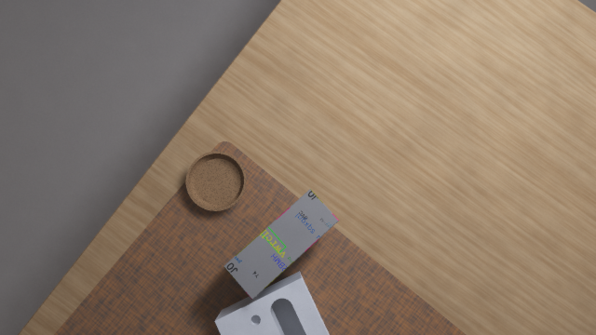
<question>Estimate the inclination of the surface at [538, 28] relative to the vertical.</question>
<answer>90 deg.</answer>
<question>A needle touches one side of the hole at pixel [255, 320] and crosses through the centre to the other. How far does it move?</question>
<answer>1 cm.</answer>
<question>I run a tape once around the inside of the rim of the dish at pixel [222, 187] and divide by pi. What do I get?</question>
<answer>7 cm.</answer>
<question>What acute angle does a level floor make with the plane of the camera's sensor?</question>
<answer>7 deg.</answer>
